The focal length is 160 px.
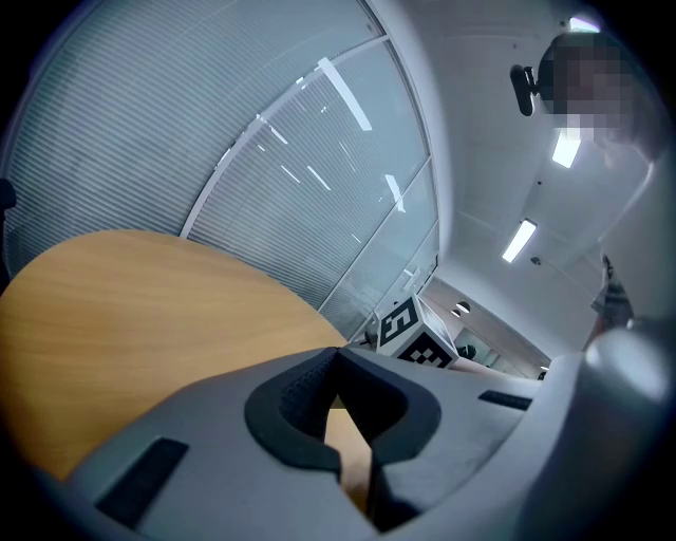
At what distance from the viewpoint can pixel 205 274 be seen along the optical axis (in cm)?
44.0

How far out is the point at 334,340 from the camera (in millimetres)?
656

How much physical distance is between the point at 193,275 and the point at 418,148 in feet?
5.63

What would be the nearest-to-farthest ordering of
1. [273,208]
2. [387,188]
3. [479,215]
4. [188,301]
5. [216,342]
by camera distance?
1. [216,342]
2. [188,301]
3. [273,208]
4. [387,188]
5. [479,215]

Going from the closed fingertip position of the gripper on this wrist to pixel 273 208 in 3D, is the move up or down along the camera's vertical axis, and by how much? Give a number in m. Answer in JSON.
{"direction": "up", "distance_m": 0.367}

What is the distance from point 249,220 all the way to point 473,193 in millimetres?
3351

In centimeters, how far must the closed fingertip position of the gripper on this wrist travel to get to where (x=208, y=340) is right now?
33.1

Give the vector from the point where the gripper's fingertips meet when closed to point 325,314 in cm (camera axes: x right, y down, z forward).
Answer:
(-11.2, 34.9, 137.3)

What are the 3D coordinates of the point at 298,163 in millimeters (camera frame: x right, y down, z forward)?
(-186, -528, 677)

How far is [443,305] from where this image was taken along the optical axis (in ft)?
14.58

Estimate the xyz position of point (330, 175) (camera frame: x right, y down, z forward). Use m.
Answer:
(-0.038, -0.537, 0.812)

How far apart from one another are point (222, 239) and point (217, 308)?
0.43 metres

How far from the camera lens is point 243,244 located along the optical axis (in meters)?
0.73

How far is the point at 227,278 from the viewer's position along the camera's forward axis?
516mm

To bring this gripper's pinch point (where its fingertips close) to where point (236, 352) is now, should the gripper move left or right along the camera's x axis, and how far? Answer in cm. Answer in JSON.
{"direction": "left", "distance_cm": 22.9}

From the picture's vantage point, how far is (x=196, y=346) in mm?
237

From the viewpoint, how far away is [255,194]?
0.64m

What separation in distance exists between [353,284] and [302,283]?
567mm

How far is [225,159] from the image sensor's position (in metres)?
0.48

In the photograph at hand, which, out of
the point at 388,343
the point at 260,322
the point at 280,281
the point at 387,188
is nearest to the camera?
the point at 388,343

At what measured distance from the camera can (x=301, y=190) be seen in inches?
30.14

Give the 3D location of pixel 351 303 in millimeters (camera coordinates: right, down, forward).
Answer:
(154, 341, 1682)

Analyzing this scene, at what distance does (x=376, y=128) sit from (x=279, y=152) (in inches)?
25.63

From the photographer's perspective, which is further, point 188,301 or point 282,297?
point 282,297

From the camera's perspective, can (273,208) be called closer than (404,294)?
Yes

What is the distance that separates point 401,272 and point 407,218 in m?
0.85

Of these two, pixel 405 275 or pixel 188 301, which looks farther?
pixel 405 275
